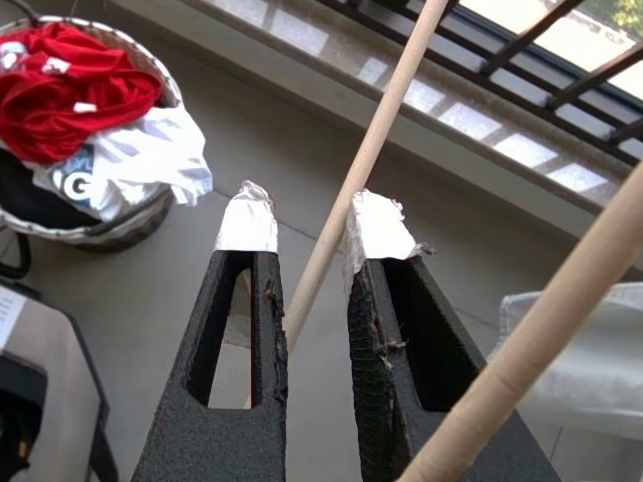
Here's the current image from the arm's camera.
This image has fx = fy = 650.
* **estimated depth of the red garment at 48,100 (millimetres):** 895
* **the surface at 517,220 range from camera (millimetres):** 1451
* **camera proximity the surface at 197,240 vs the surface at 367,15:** surface at 367,15
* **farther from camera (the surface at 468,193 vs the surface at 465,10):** surface at 468,193
